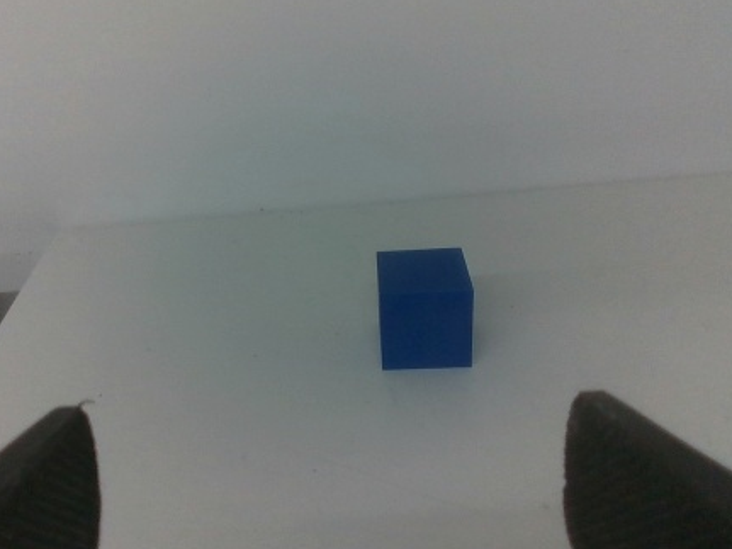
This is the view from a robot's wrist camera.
Q1. Looking at the blue cube, how wide is it? (in mm)
A1. 49 mm

Q2. how far away is the blue cube from the camera in this shot
(in mm)
A2. 405 mm

